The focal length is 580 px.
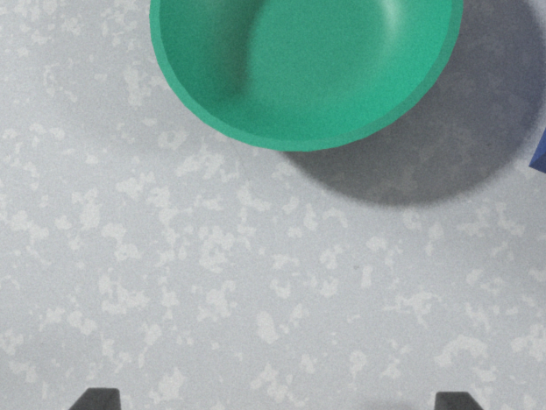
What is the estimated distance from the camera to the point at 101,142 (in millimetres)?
190

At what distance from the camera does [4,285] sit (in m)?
0.18

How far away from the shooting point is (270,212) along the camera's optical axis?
0.585 ft

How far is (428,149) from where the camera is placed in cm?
17.6

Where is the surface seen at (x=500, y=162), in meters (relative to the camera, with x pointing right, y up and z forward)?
(0.067, 0.013, 0.173)

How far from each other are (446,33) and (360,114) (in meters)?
0.03

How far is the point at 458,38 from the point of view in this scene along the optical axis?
18.1 cm

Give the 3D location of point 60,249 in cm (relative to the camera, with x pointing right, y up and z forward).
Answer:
(-6.7, -1.4, 18.4)

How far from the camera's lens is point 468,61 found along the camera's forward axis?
7.06 inches

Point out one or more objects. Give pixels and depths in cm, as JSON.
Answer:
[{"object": "bowl", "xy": [303, 45], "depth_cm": 18.3}]

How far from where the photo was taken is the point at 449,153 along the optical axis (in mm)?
175

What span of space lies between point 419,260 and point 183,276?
0.231 feet

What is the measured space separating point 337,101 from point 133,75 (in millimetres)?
69

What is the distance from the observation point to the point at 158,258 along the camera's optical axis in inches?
7.08

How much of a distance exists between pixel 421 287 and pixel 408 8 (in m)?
0.08

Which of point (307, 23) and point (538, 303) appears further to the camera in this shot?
point (307, 23)
